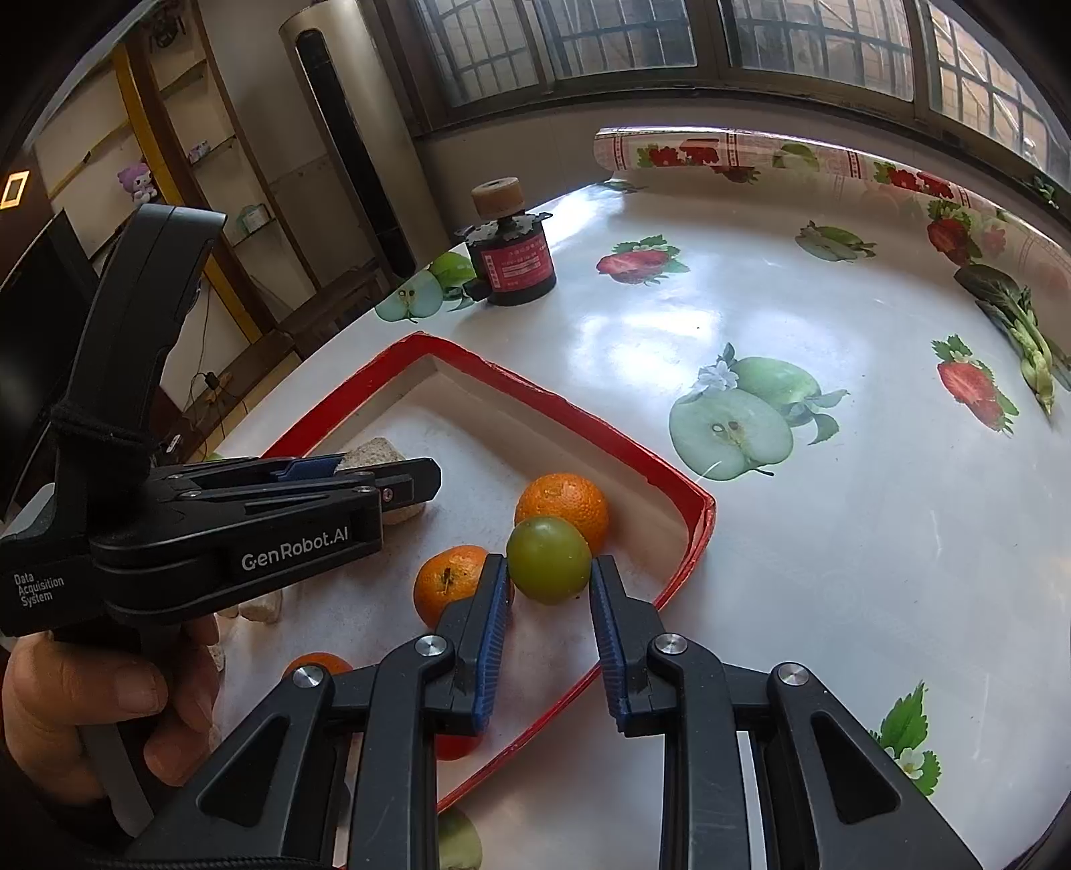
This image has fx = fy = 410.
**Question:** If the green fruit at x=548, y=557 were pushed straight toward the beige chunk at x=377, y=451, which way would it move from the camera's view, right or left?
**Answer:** Left.

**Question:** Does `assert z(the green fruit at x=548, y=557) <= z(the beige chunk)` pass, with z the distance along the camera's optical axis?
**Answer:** Yes.

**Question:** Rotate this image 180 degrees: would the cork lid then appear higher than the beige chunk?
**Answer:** No.

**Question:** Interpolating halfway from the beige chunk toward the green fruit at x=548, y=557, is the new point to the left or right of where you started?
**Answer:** Right.

